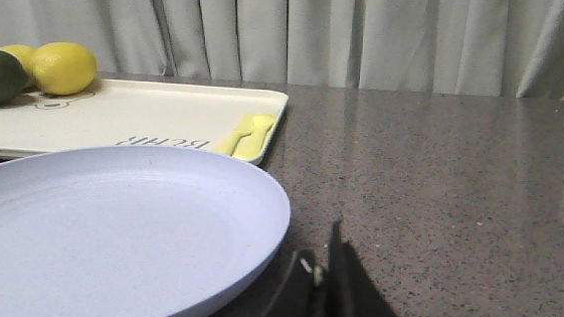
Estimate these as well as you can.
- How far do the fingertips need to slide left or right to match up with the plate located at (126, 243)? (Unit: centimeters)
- Estimate: 12.6 cm to the left.
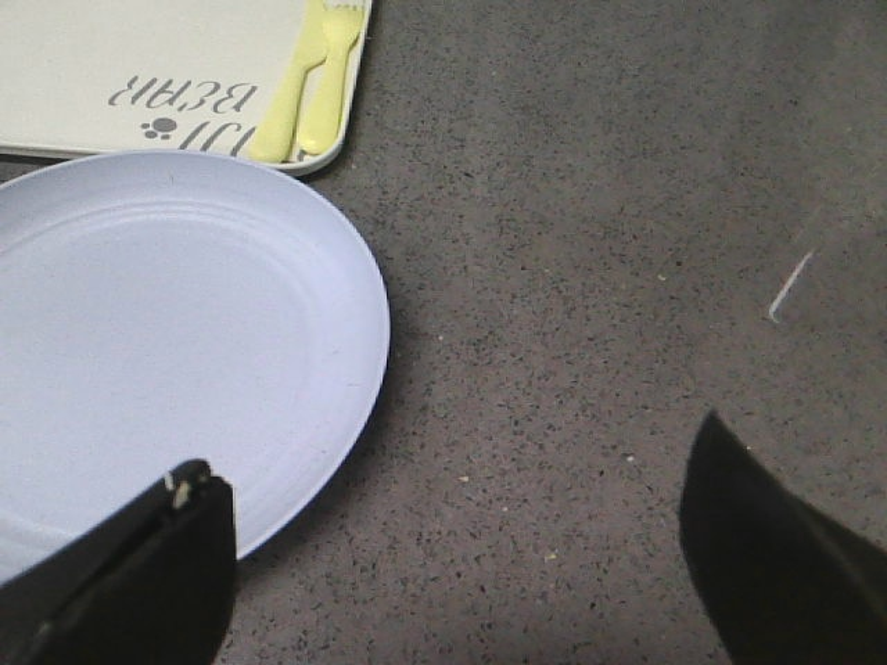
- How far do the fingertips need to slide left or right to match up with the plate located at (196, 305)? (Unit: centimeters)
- Estimate: 12.1 cm to the left.
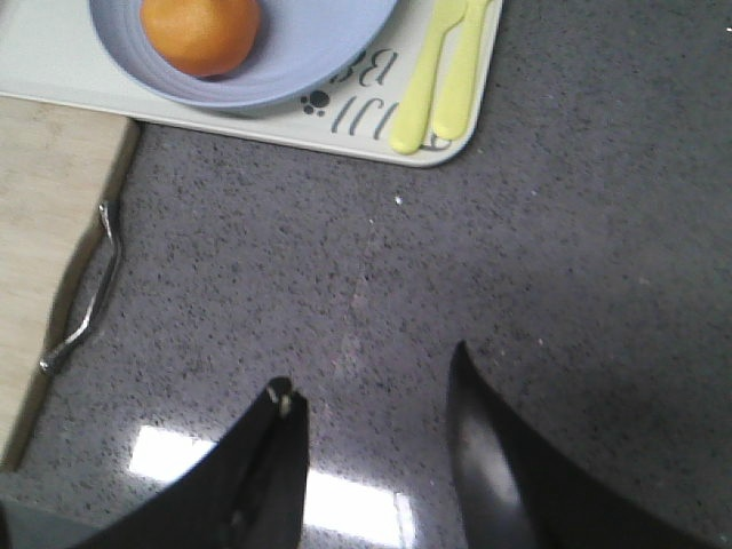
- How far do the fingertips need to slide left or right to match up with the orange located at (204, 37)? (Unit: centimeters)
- Estimate: 10.1 cm to the left.
